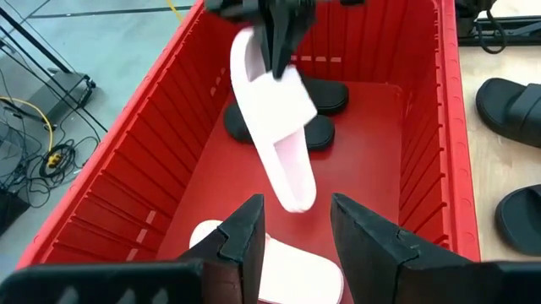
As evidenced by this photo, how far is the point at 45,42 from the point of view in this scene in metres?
3.216

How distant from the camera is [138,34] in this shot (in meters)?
2.887

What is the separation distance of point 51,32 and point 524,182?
4.657 metres

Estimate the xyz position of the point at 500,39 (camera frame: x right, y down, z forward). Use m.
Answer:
(0.488, -0.248, 0.579)

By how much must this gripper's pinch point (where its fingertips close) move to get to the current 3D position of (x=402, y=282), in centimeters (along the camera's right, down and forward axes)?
(1.8, 0.8, -5.1)

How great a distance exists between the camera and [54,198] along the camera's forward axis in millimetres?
1887

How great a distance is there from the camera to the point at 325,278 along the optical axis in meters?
0.390

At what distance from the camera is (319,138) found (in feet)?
1.710

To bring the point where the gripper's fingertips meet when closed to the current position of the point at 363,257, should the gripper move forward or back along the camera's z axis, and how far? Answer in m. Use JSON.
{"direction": "back", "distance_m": 0.034}

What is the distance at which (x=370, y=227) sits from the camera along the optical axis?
0.246 ft

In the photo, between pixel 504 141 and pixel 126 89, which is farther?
pixel 126 89

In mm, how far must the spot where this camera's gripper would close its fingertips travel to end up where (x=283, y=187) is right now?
230

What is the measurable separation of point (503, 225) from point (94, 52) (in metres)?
3.560

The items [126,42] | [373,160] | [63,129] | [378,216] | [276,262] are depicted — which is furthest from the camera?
[126,42]

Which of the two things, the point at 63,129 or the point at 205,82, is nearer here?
the point at 205,82

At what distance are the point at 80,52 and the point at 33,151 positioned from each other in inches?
53.55

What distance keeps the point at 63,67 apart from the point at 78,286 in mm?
3332

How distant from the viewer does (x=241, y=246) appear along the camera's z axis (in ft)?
0.210

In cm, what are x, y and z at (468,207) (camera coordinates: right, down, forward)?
(17.8, 4.8, 24.7)

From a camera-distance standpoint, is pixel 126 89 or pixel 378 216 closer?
pixel 378 216

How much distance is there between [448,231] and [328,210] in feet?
0.778

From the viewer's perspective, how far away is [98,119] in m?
2.255

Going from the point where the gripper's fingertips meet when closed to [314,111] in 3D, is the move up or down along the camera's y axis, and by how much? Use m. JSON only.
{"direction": "up", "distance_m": 0.071}

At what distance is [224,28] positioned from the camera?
573 millimetres

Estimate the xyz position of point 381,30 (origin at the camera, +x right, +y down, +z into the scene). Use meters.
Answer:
(0.201, -0.229, 0.501)

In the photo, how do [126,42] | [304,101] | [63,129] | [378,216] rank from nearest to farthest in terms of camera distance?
[378,216], [304,101], [63,129], [126,42]

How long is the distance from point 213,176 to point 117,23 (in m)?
3.467
